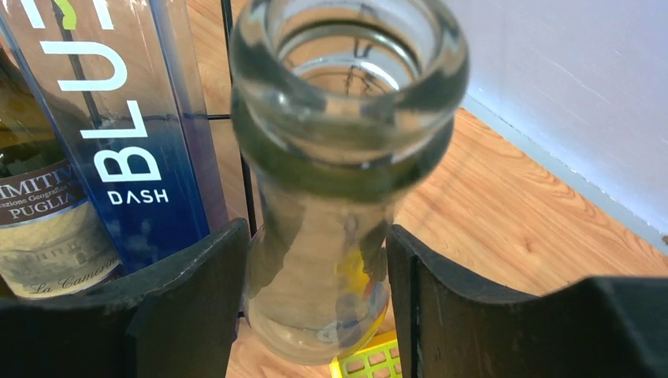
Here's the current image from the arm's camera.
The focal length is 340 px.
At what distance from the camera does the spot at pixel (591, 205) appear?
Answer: roughly 37.4 centimetres
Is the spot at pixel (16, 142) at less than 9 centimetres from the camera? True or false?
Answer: false
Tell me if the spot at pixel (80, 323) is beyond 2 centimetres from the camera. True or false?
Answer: true
